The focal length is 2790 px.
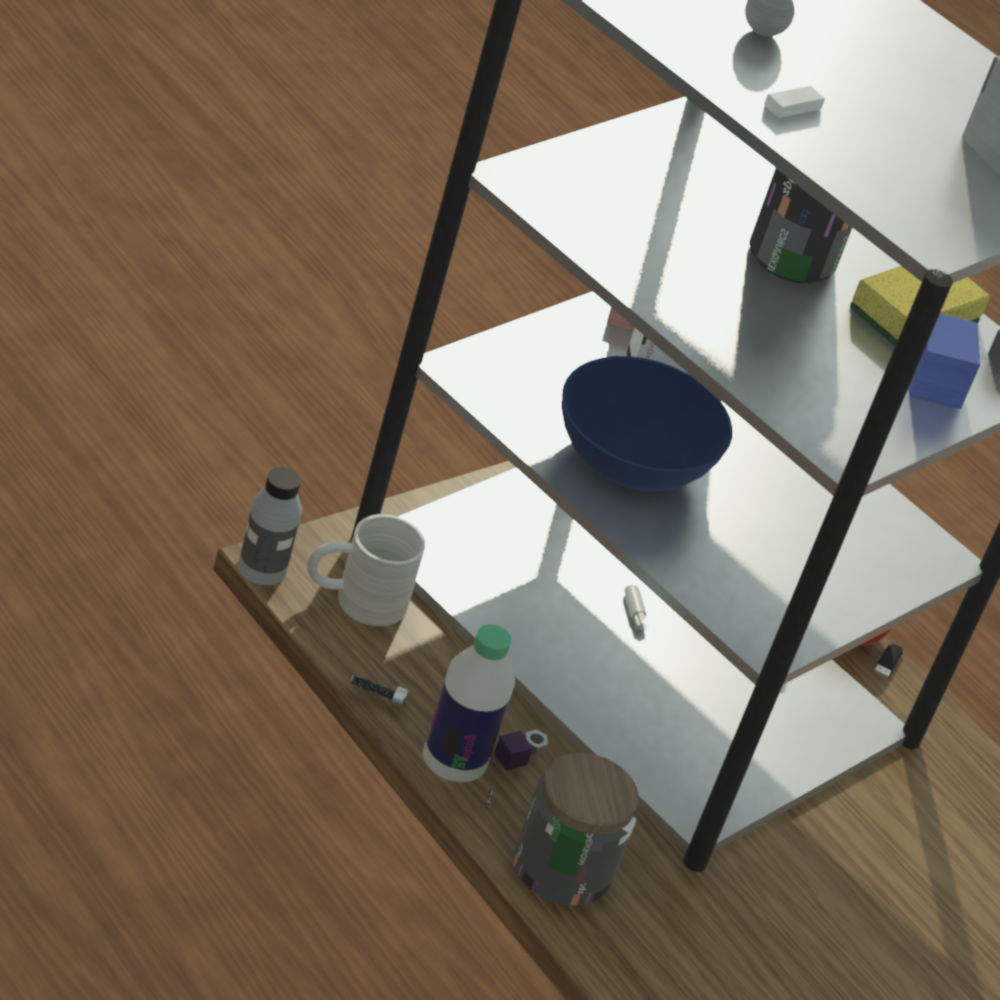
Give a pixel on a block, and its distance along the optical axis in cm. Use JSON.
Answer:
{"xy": [948, 363], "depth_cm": 223.1}

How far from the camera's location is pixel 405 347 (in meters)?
2.470

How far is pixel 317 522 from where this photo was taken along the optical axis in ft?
8.634

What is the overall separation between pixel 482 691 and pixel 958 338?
49.4 centimetres

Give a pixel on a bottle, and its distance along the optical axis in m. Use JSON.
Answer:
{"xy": [471, 707], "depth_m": 2.362}

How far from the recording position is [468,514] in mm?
2672

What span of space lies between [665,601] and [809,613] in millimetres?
165

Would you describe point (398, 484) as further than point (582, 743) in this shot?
Yes

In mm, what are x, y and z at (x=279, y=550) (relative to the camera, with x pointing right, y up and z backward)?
(-200, -46, -2524)

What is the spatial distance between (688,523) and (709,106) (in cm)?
42.6

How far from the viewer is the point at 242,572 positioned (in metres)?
2.552

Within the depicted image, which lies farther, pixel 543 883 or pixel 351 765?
pixel 351 765

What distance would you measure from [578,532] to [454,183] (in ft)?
1.524

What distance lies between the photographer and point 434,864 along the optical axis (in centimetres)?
336.5

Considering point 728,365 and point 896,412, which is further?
point 728,365

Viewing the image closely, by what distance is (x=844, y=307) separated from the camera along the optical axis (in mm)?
2330

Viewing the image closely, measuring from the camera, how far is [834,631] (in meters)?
2.342

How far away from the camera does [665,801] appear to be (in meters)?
2.444

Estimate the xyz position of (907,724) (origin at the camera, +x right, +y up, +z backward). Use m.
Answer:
(0.376, -0.207, -2.577)
